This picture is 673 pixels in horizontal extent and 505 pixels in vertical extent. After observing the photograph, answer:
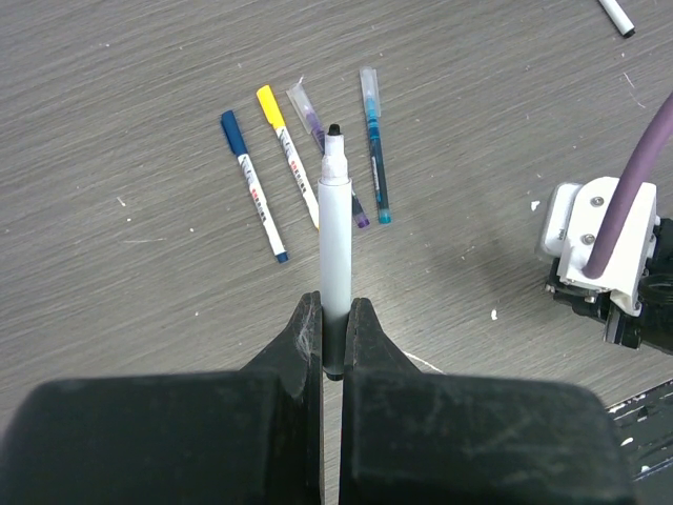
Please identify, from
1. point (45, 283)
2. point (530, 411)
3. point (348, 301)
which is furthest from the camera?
point (45, 283)

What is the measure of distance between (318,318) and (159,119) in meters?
0.325

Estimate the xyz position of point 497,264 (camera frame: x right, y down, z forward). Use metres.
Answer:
(0.143, 0.009, 0.366)

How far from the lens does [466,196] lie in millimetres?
370

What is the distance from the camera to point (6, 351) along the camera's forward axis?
0.347 meters

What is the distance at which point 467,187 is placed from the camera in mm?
370

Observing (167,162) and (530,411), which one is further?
(167,162)

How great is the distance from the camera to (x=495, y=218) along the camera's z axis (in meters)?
0.369

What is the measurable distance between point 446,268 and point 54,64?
396mm

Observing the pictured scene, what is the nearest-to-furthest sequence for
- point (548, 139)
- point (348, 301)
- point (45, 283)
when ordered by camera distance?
point (348, 301)
point (45, 283)
point (548, 139)

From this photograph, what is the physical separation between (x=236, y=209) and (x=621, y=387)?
1.234 ft

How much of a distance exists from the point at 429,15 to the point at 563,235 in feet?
0.910

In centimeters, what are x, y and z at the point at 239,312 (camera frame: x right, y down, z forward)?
(-8.4, 5.0, 35.6)

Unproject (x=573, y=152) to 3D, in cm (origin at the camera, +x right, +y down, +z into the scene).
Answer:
(21.8, -9.4, 37.6)

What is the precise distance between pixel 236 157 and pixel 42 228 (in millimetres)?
179

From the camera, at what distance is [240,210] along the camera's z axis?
362mm

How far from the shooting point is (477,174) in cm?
37.2

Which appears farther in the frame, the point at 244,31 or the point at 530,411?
the point at 244,31

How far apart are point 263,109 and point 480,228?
22.1 cm

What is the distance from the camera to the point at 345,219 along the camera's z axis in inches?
4.37

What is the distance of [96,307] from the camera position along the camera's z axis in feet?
1.154

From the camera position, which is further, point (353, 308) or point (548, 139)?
point (548, 139)

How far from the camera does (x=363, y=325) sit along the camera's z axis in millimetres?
109
